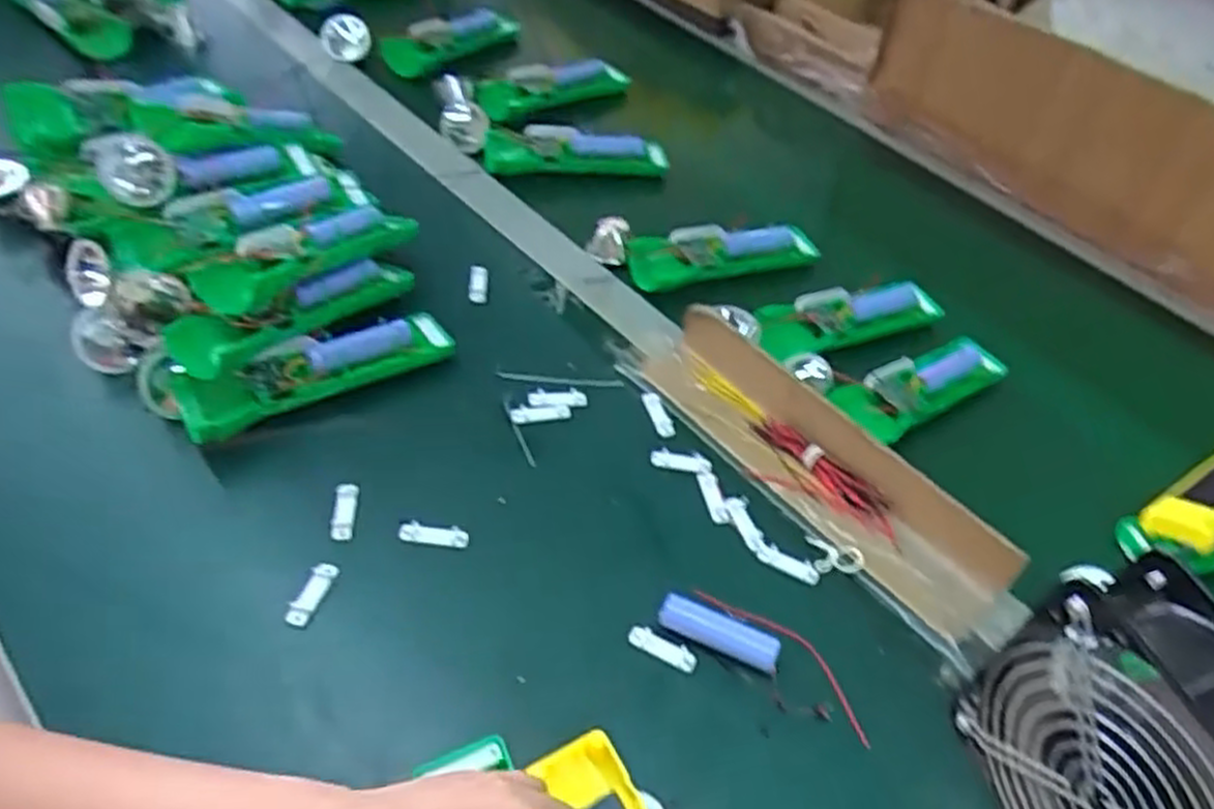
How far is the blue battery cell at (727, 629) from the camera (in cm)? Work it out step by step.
Endpoints: (660, 606), (778, 658)
Physical span ≈ 7.1 cm
Span in the image = √((778 - 660)² + (658 - 606)²) = 129 px
Focal length ≈ 830 px
Depth = focal length × physical span / span in the image = 830 × 7.1 / 129 = 45.7 cm
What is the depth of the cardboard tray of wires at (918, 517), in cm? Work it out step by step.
Endpoints: (667, 351), (999, 608)
Physical span ≈ 27.2 cm
Span in the image = √((999 - 667)² + (608 - 351)²) = 420 px
Depth = focal length × physical span / span in the image = 830 × 27.2 / 420 = 53.8 cm
